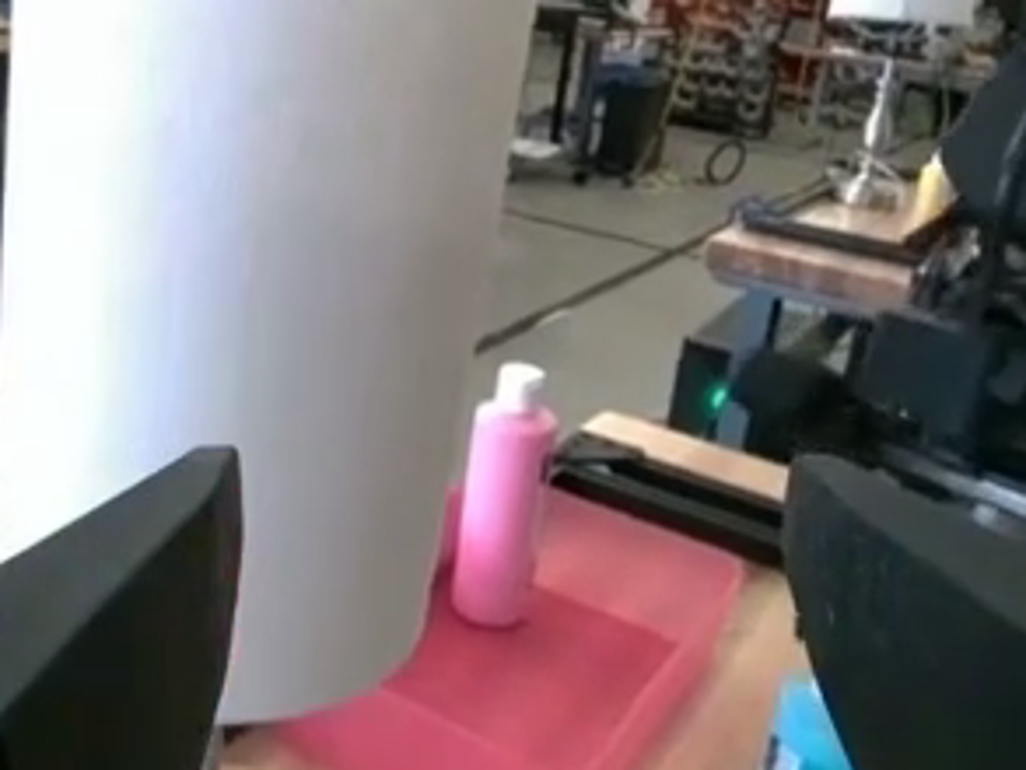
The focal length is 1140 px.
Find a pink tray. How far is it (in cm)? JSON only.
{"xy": [569, 670], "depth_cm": 68.2}
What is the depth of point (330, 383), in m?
0.321
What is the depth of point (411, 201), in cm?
31.5
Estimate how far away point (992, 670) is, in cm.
7.4
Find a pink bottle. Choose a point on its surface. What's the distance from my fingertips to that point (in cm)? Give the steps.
Where the fingertips would meet: at (521, 526), depth ≈ 11.0 cm
Pink bottle: at (516, 425), depth ≈ 67.6 cm
Forward = object depth - fingertip depth = 67.6 - 11.0 = 56.6 cm
Right of the fingertips ≈ 4.9 cm
Down from the fingertips ≈ 3.8 cm
Total distance = sqrt(forward^2 + right^2 + down^2) = sqrt(56.6^2 + 4.9^2 + 3.8^2) = 56.9 cm
